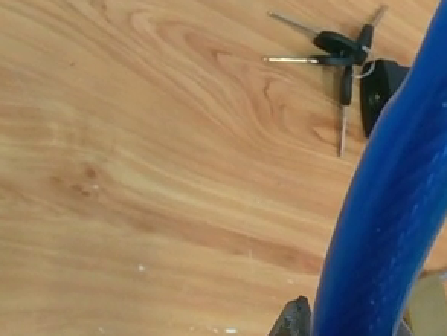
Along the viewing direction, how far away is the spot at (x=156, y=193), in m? 0.393
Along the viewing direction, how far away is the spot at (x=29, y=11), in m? 0.370
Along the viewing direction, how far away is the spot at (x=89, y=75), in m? 0.381
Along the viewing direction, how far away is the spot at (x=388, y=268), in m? 0.084
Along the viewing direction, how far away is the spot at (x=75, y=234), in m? 0.366
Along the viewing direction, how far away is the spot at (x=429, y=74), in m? 0.076
